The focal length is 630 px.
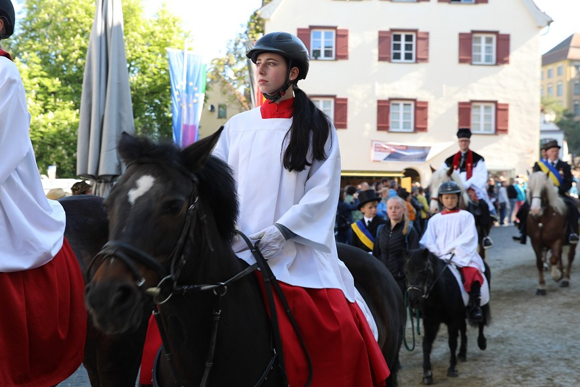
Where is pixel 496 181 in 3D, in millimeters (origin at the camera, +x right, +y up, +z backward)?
(9074, 550, -27994)

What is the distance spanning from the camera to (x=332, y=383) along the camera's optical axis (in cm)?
312

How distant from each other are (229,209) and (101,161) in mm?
5719

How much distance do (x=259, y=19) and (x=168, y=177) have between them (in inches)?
1174

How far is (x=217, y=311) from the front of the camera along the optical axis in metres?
2.76

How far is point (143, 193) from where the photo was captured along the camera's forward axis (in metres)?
2.33

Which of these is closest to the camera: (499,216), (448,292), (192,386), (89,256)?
(192,386)

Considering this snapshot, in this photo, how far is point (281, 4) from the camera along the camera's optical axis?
96.4ft

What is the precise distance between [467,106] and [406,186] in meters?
10.8

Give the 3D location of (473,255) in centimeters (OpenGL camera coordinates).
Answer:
(234, -79, -812)

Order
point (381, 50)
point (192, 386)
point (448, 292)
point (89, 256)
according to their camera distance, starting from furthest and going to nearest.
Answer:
point (381, 50), point (448, 292), point (89, 256), point (192, 386)

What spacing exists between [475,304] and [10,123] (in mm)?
6260

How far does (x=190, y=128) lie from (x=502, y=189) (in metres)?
13.4

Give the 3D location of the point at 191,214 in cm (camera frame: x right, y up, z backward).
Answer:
(-39, -8, -247)

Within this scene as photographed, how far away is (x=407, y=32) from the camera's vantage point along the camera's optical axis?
3015 cm

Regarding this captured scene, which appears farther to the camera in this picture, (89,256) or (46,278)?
(89,256)

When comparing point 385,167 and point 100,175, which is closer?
point 100,175

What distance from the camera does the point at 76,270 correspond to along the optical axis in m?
3.49

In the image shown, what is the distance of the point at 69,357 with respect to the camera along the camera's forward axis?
11.0 feet

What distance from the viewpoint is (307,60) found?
3471mm

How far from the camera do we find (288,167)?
3.19 metres

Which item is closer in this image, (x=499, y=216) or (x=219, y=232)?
(x=219, y=232)

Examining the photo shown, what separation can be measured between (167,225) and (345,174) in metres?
27.6
